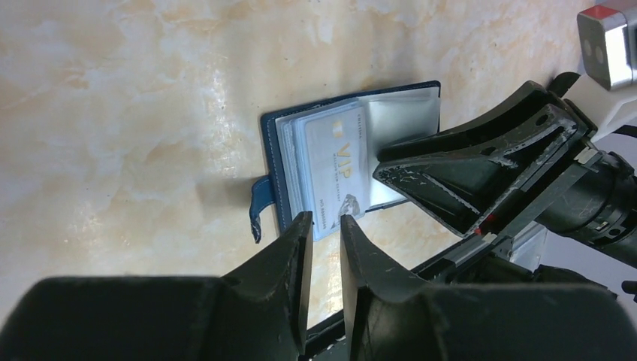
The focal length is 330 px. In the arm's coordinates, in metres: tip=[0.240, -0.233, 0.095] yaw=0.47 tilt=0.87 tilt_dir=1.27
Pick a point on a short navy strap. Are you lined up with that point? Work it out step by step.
Short navy strap: pixel (261, 201)
Spot straight below the gripper: (243, 181)
Offset right in the image ≈ 0.011 m
Offset up in the image ≈ -0.016 m
Image right, in the arm's axes = (cos(yaw), sin(yaw)) = (cos(0.47), sin(0.47)) = (0.892, 0.453)
Image up, in the arm's axes = (-sin(yaw), cos(yaw)) = (-0.453, 0.892)
Move = offset right · image right + offset up · image up = 0.011 · (0.892, 0.453) + (-0.016) · (-0.453, 0.892) = (0.017, -0.009) m
Target = tip + move = (0.240, -0.233) + (0.017, -0.009) = (0.257, -0.242) m
Distance to move = √(0.017² + (-0.009)²) = 0.019 m
Lined up (within 0.02 m)? 0.019 < 0.02, so yes
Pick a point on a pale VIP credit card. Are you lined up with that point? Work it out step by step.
Pale VIP credit card: pixel (335, 133)
Spot straight below the gripper: (243, 181)
Offset right in the image ≈ 0.063 m
Offset up in the image ≈ 0.027 m
Image right, in the arm's axes = (cos(yaw), sin(yaw)) = (cos(0.47), sin(0.47)) = (0.892, 0.453)
Image up, in the arm's axes = (-sin(yaw), cos(yaw)) = (-0.453, 0.892)
Move = offset right · image right + offset up · image up = 0.063 · (0.892, 0.453) + 0.027 · (-0.453, 0.892) = (0.044, 0.053) m
Target = tip + move = (0.240, -0.233) + (0.044, 0.053) = (0.284, -0.180) m
Distance to move = √(0.044² + 0.053²) = 0.069 m
Lined up (within 0.02 m)? 0.069 ≥ 0.02, so no
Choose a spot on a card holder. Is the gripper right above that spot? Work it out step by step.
Card holder: pixel (392, 125)
Spot straight below the gripper: (243, 181)
Offset right in the image ≈ 0.123 m
Offset up in the image ≈ 0.027 m
Image right, in the arm's axes = (cos(yaw), sin(yaw)) = (cos(0.47), sin(0.47)) = (0.892, 0.453)
Image up, in the arm's axes = (-sin(yaw), cos(yaw)) = (-0.453, 0.892)
Move = offset right · image right + offset up · image up = 0.123 · (0.892, 0.453) + 0.027 · (-0.453, 0.892) = (0.097, 0.080) m
Target = tip + move = (0.240, -0.233) + (0.097, 0.080) = (0.337, -0.153) m
Distance to move = √(0.097² + 0.080²) = 0.126 m
Lined up (within 0.02 m)? 0.126 ≥ 0.02, so no
